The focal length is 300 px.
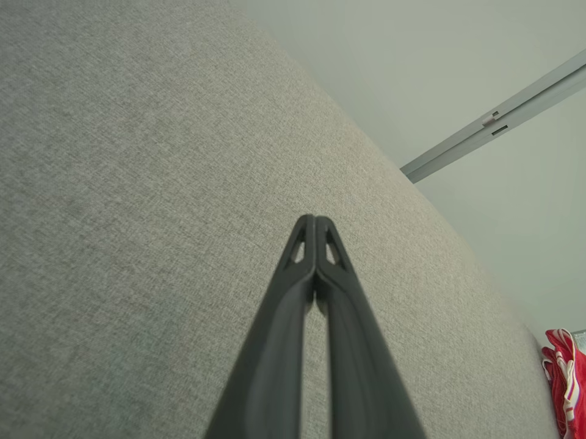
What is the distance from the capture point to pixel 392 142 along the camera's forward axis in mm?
691

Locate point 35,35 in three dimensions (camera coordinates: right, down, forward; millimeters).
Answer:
(-132, -95, 151)

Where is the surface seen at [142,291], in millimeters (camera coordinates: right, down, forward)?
(-65, 31, 134)

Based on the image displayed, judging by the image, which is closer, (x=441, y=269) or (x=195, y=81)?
(x=195, y=81)

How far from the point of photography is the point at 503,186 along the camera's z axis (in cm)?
69.7

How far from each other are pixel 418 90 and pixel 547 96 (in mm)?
235

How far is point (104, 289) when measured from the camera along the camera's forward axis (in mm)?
126

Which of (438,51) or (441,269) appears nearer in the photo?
(441,269)

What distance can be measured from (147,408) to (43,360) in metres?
0.04

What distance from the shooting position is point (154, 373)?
4.90 inches

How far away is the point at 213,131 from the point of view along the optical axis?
0.20m

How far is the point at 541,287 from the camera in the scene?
0.84 meters

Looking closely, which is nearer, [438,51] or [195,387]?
[195,387]

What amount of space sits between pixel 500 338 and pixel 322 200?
0.30 m

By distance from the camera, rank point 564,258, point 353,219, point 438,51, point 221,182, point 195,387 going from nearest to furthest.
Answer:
point 195,387, point 221,182, point 353,219, point 438,51, point 564,258

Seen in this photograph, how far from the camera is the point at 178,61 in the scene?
0.21 m

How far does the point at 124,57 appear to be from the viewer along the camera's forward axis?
0.596ft

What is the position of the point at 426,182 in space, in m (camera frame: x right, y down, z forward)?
(0.341, -0.093, 0.755)

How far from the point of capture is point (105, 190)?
5.57 inches

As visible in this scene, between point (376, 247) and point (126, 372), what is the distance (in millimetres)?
200

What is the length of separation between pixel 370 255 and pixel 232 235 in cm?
12.8

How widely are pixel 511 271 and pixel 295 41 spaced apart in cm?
83.8

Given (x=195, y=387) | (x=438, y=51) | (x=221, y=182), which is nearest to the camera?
(x=195, y=387)
